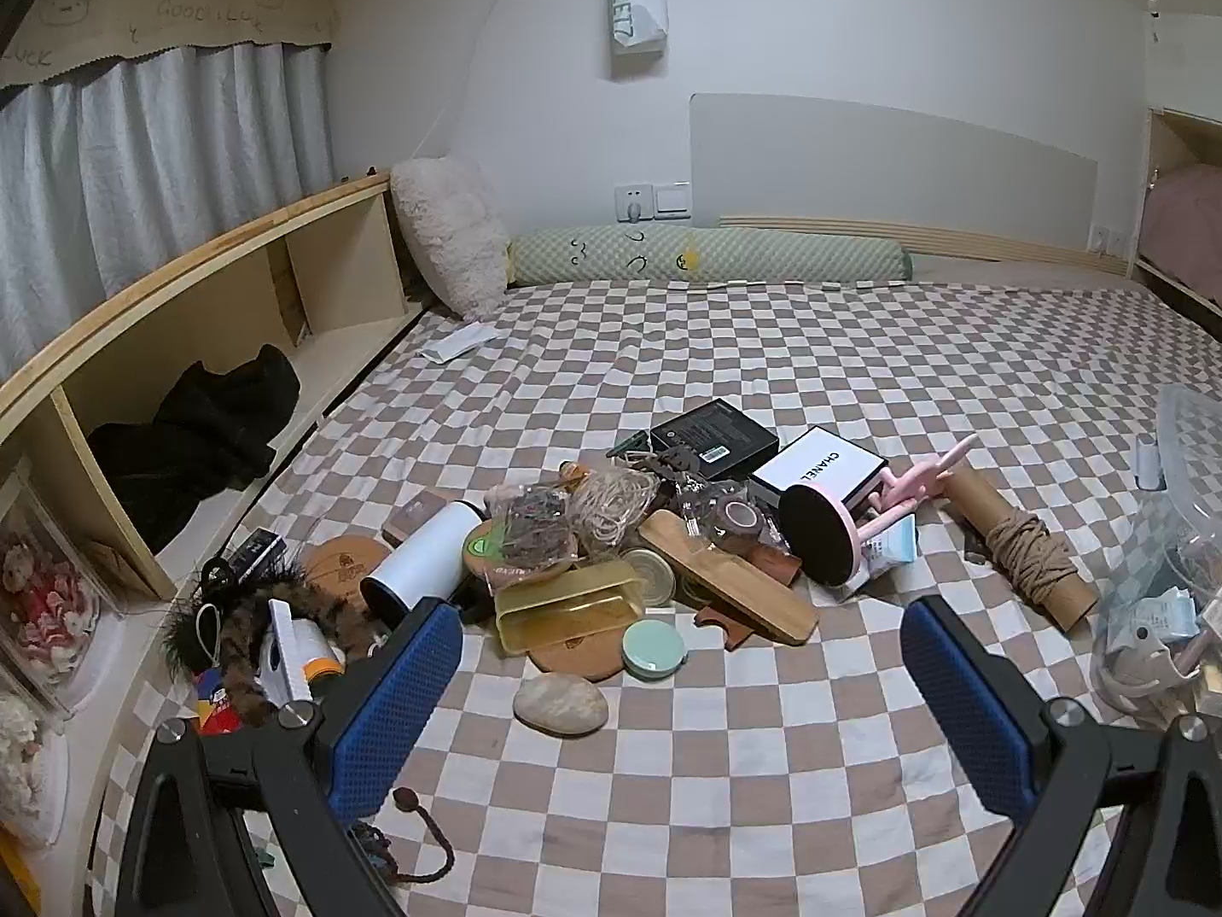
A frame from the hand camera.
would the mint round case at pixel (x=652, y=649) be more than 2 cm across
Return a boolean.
True
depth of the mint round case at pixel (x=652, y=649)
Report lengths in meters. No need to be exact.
0.39 m.
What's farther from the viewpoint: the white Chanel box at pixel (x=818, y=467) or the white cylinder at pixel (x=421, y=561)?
The white Chanel box.
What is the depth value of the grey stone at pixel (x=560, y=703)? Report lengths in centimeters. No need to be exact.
34 cm.
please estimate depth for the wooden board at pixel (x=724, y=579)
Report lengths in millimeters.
424 mm.
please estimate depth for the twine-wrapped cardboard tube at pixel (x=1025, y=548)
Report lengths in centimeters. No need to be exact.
40 cm.
